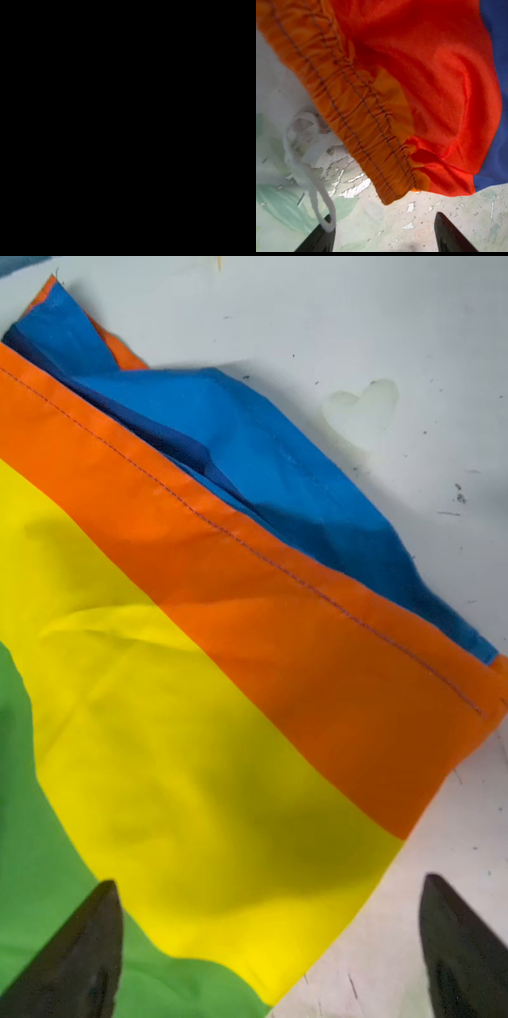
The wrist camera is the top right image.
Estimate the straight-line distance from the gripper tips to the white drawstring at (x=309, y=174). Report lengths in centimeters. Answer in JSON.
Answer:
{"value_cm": 6.1}
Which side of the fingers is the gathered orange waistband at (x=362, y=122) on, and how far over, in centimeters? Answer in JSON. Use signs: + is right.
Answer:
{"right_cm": -1.4}
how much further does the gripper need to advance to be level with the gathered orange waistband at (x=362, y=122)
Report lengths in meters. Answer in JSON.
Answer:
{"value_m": 0.027}
